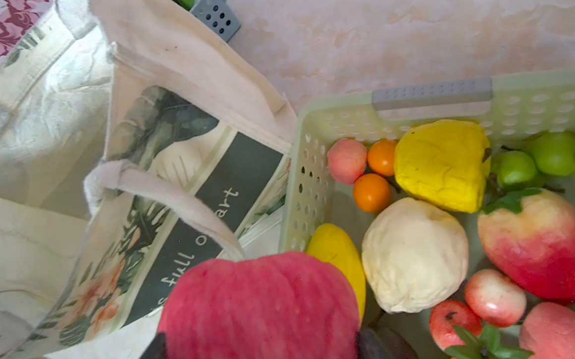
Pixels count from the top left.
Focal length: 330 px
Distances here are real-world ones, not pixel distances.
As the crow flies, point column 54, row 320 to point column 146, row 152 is 10.0cm.
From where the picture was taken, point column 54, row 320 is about 17.9cm away.
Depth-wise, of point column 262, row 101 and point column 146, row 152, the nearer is point column 146, row 152.
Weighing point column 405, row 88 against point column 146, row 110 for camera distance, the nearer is point column 146, row 110.
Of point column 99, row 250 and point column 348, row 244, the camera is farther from point column 348, row 244.
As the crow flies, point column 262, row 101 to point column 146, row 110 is 15.0cm.
